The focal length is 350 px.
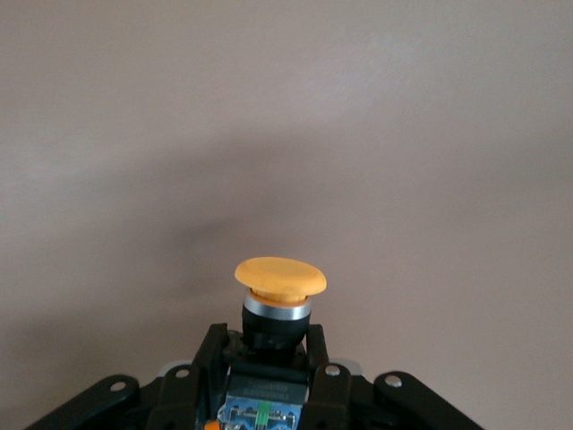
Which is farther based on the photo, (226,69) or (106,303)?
(106,303)

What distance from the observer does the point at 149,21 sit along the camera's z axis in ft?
1.068

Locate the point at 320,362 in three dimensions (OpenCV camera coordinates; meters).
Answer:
(0.012, 0.052, 0.124)

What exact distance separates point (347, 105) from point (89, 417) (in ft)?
1.051

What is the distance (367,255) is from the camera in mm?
388

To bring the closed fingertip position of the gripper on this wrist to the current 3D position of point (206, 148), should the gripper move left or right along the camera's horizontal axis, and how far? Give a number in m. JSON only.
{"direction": "left", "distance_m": 0.074}

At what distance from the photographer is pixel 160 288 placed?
40.2 centimetres

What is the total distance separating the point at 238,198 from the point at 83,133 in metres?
0.172

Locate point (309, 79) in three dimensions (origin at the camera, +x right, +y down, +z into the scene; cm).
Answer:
(2.0, -13.4, 33.8)

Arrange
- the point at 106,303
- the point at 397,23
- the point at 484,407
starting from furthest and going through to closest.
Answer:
the point at 484,407 > the point at 106,303 > the point at 397,23

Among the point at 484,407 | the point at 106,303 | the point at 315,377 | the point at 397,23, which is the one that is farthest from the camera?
the point at 484,407

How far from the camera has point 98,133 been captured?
0.355 metres

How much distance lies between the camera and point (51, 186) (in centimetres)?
37.1

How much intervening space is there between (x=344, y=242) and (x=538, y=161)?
0.218m

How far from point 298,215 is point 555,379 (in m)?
0.386

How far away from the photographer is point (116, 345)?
0.424 meters

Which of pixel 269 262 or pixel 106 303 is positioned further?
pixel 106 303

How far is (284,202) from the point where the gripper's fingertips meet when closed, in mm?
222

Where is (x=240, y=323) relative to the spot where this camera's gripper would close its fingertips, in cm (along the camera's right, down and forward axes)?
(-4.7, 6.9, 25.0)

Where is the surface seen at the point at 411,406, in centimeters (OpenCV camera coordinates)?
(3.4, 5.3, 9.6)

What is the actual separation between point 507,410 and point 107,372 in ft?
1.688

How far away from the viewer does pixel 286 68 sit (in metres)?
0.336

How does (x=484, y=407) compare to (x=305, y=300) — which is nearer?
(x=305, y=300)

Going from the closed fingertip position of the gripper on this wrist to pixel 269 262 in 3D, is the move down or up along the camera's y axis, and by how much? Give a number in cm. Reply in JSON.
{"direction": "up", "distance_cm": 4.0}

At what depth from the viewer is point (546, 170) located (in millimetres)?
359

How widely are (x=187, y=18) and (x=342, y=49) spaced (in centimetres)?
15.0

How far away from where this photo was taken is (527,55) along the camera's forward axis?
0.330 metres
